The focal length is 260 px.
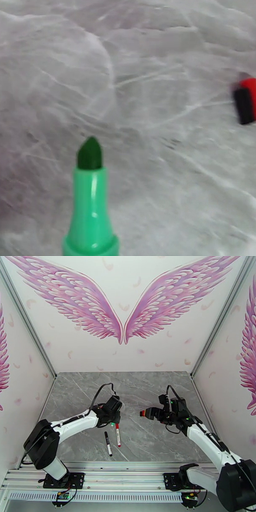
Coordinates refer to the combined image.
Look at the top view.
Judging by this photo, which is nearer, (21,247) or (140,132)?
(21,247)

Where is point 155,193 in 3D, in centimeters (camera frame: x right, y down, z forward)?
(2.0, 4.7, 18.5)

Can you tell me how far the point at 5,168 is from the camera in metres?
0.16

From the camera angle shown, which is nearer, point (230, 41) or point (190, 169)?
point (190, 169)

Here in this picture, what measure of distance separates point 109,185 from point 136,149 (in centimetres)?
3.2

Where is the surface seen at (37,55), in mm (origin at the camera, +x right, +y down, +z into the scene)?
(-68, -58, 187)

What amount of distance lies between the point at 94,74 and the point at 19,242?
0.13m

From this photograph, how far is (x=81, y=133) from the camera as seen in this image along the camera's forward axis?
0.18m

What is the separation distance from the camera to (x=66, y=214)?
0.549 feet

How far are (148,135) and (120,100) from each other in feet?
0.11

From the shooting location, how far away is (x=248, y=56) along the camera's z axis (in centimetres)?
24.0

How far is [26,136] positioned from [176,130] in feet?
0.36

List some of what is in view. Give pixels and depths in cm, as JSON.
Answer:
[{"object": "uncapped green pen", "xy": [91, 227], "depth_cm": 5.6}]

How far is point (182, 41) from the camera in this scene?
0.22 m

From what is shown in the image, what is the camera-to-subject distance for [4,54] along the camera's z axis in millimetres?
181

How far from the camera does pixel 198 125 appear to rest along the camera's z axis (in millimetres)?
206

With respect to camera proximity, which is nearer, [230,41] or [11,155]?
[11,155]

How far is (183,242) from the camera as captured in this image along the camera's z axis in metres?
0.18
